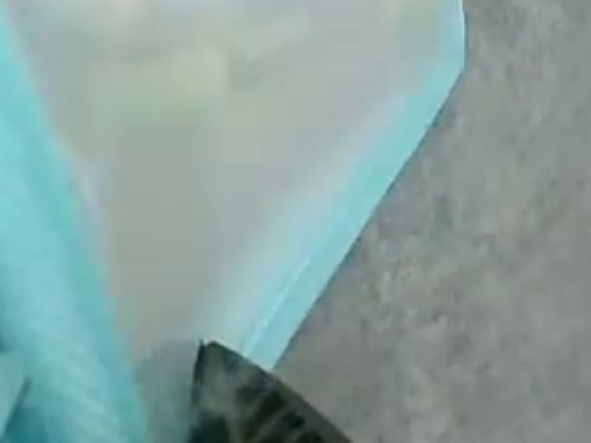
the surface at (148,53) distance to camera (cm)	18
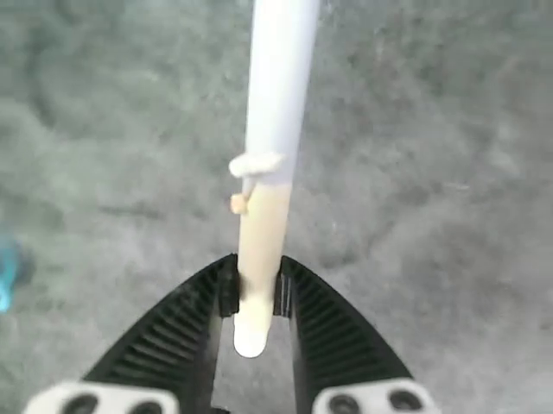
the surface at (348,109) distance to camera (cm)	17
